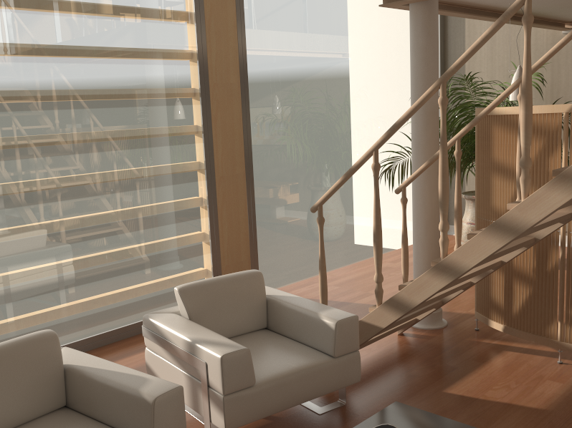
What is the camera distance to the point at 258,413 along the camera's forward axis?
3.12 metres

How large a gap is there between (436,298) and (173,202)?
2.30 meters

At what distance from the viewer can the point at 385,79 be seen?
7.27 metres

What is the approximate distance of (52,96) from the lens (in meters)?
4.36

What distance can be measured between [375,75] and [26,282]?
14.5 ft

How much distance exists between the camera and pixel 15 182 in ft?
13.8

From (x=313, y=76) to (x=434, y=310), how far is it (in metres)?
2.85

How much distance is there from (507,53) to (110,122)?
498 cm

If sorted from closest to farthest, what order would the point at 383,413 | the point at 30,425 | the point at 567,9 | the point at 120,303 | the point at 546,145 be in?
the point at 30,425
the point at 383,413
the point at 546,145
the point at 120,303
the point at 567,9

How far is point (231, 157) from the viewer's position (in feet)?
18.4

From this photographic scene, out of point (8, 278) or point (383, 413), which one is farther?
point (8, 278)

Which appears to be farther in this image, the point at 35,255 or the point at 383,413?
the point at 35,255

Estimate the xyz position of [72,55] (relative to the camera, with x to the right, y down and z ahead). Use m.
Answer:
(-1.51, -1.12, 4.45)

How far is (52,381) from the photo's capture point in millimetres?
2844

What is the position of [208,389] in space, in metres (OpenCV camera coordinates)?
(-0.38, 0.86, 3.10)

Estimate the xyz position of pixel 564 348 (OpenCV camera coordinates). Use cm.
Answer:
(176, 86, 410)

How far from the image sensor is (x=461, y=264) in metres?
3.28

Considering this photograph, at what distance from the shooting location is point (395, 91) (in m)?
7.42

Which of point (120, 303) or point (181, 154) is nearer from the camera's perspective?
point (120, 303)

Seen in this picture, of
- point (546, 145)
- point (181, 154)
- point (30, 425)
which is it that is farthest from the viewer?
point (181, 154)

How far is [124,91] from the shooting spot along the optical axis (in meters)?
4.77

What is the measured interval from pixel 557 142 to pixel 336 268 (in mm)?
3252

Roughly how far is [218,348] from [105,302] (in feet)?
6.69
